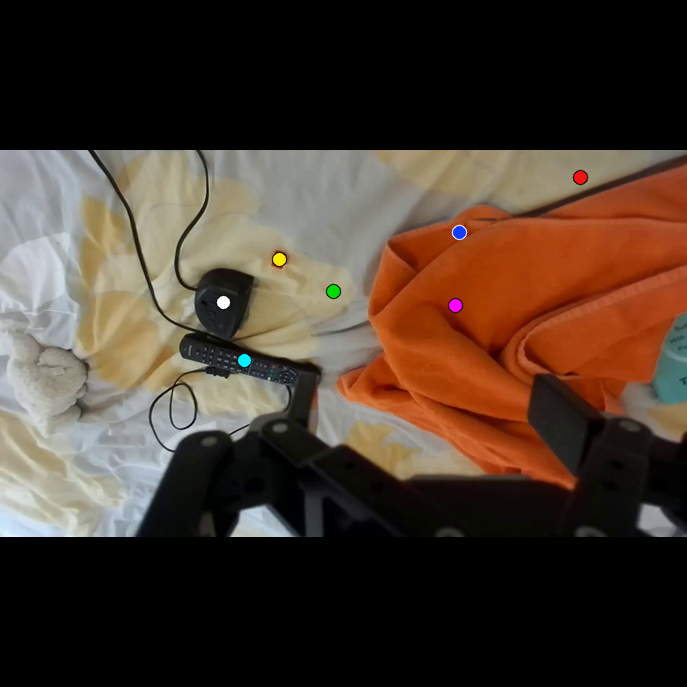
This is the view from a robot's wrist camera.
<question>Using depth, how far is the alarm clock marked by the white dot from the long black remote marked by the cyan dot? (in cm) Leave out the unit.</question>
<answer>10.6</answer>
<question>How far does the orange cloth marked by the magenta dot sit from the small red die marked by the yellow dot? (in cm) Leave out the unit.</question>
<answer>22.3</answer>
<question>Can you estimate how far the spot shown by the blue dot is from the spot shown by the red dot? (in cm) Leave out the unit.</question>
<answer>12.9</answer>
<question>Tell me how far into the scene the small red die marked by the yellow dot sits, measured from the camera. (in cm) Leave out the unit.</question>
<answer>49.2</answer>
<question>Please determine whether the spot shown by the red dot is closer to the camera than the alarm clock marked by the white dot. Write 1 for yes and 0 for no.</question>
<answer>1</answer>
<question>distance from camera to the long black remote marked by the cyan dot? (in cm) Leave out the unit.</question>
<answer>59.1</answer>
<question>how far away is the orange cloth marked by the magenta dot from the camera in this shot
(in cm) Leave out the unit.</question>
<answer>46.2</answer>
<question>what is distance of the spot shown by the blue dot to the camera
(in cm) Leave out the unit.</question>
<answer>44.2</answer>
